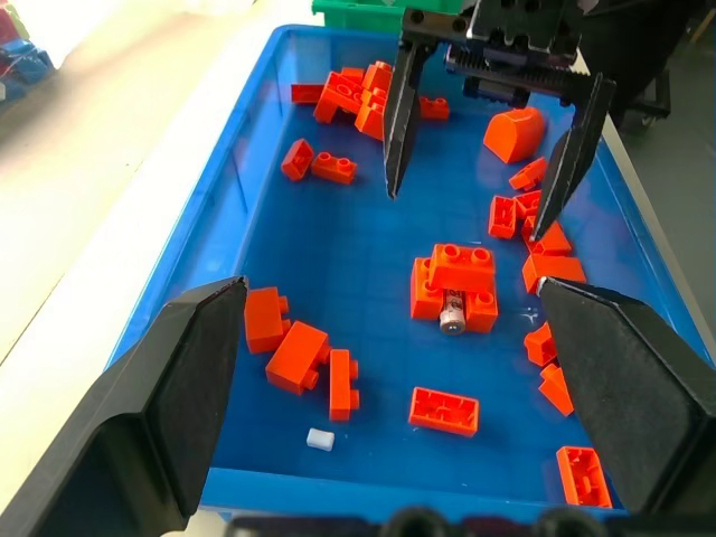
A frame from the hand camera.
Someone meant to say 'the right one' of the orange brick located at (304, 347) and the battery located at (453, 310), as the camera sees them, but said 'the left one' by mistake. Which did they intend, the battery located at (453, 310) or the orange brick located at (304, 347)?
the battery

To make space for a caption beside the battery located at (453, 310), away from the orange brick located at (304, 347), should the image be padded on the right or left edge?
right

